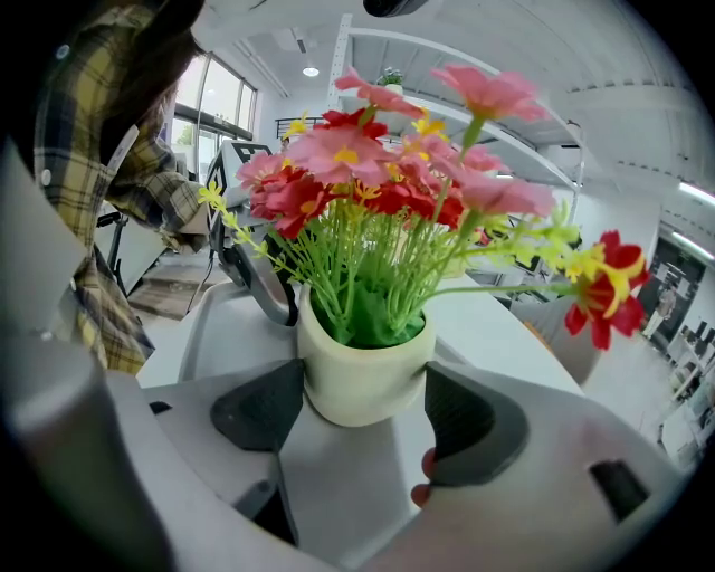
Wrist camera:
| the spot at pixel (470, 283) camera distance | 42 cm |
